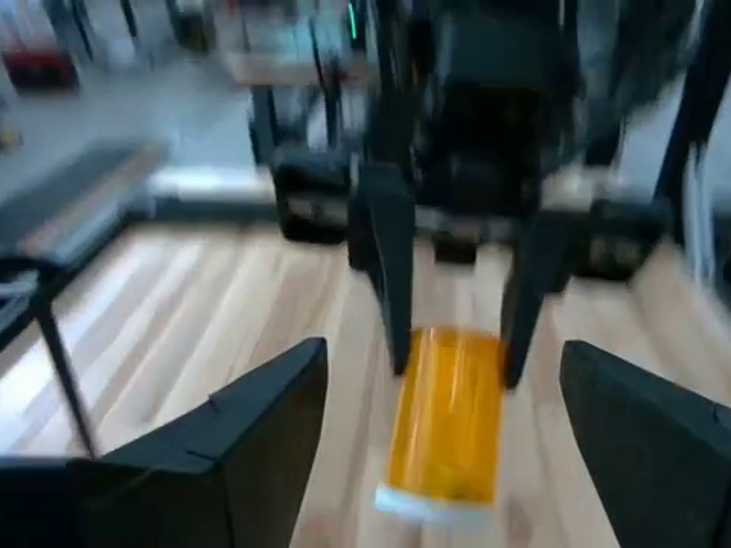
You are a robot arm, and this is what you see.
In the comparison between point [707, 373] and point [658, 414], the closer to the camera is point [658, 414].
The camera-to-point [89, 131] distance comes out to 355 centimetres.
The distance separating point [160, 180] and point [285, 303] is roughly 39 centimetres.
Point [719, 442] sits 6 centimetres from the camera.
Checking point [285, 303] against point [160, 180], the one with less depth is point [285, 303].
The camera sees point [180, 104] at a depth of 399 centimetres.
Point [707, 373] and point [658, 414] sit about 46 centimetres from each other.
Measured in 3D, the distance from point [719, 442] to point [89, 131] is 412 centimetres.
